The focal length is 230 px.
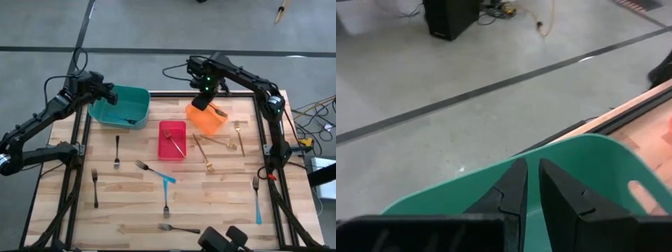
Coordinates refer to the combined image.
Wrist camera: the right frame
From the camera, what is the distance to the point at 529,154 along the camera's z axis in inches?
9.41

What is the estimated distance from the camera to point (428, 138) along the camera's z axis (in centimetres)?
145.8

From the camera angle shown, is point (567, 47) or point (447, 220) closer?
point (447, 220)

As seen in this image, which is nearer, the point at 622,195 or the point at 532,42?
the point at 622,195

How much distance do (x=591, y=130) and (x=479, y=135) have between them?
1.126m

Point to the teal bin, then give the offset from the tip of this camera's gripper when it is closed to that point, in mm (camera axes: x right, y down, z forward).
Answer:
(602, 157), offset (103, 18, 155)

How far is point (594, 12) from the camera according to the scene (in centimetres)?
277.7

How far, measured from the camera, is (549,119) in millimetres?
1579

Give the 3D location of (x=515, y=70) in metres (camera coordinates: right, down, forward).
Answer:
(0.101, -0.480, 1.959)

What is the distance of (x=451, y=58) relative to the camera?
205.1 centimetres

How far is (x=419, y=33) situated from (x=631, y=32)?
7.485 ft

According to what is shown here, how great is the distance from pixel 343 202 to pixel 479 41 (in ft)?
5.676

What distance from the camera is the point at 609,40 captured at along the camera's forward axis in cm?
233.3

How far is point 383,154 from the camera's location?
137.9 centimetres

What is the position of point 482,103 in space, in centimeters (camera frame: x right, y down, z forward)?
(-16.0, -16.1, 167.4)

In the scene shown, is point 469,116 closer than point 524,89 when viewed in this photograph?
Yes

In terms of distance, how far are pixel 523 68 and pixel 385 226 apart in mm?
2018

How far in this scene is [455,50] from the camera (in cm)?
213.9
